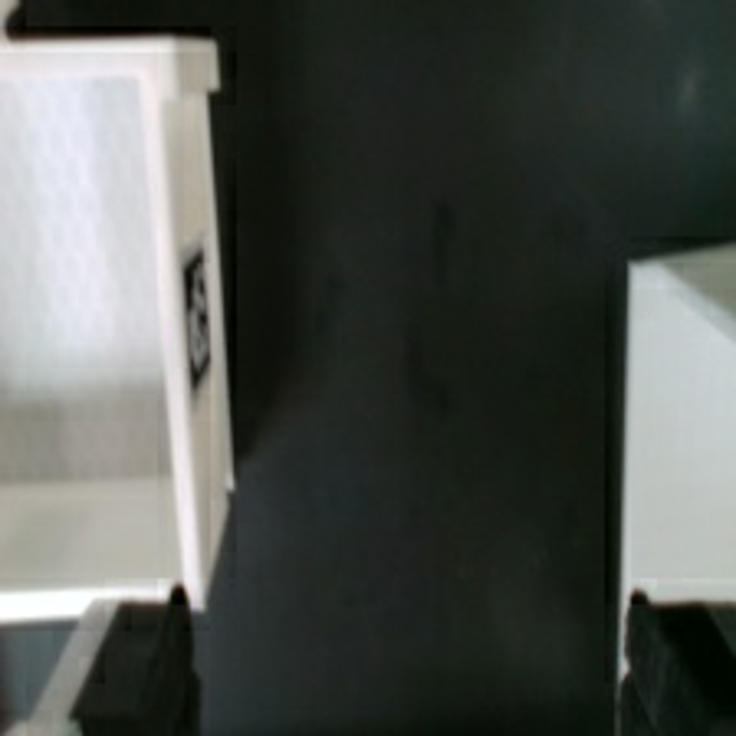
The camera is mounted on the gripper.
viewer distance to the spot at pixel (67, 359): 173mm
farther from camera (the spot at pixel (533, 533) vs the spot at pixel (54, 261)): the spot at pixel (533, 533)
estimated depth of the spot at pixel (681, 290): 174mm
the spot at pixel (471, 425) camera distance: 186mm
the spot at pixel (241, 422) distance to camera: 182mm
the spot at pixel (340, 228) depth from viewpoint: 172mm
